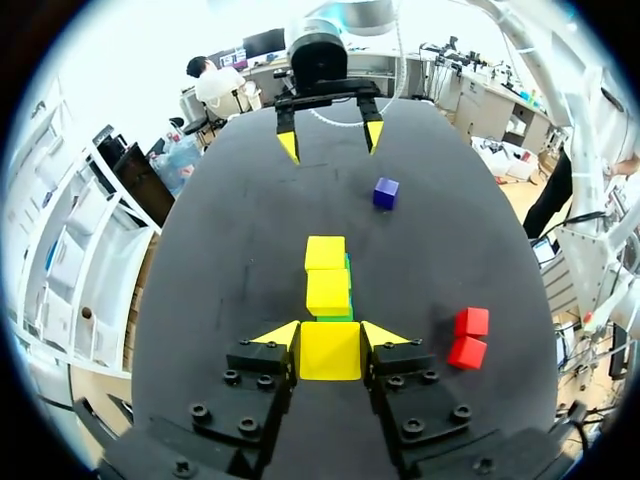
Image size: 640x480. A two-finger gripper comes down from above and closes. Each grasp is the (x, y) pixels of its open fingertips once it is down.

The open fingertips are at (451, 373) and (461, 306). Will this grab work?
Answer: Yes

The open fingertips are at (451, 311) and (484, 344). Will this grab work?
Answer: Yes

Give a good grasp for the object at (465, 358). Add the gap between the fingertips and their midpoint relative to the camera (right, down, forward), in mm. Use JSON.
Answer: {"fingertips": [[460, 378], [466, 305]], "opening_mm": 90, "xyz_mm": [156, 111, 188]}

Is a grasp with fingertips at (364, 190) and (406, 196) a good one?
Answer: Yes

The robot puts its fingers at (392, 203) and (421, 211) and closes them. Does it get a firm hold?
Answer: No

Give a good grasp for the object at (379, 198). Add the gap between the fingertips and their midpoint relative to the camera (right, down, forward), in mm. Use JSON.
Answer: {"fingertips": [[369, 192], [401, 202]], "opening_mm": 52, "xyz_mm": [84, -71, 304]}

